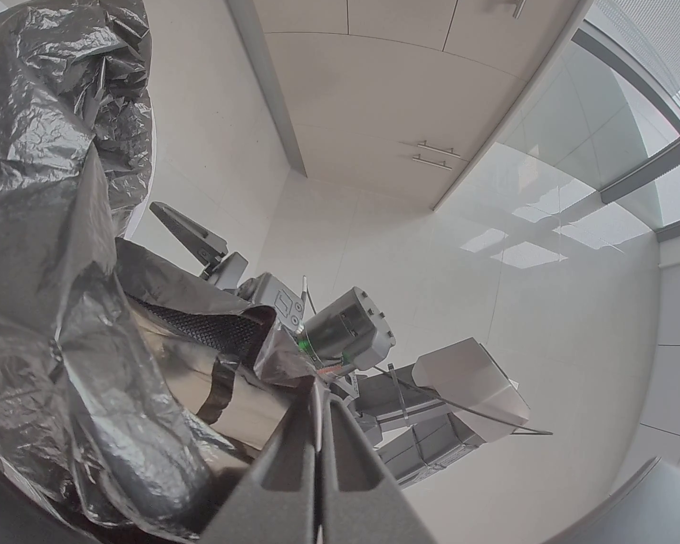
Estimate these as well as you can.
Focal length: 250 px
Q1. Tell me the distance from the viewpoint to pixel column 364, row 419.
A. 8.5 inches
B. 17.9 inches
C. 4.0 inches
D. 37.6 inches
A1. A

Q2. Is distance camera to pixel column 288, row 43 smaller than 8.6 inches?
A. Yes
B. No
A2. B

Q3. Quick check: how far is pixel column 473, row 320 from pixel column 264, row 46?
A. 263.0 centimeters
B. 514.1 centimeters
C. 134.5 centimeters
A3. C

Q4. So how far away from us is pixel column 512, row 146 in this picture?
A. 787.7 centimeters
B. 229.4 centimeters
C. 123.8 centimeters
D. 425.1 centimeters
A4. C

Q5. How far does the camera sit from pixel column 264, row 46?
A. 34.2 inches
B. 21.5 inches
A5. B

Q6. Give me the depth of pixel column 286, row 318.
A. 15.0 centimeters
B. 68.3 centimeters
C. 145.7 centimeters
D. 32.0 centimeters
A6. A

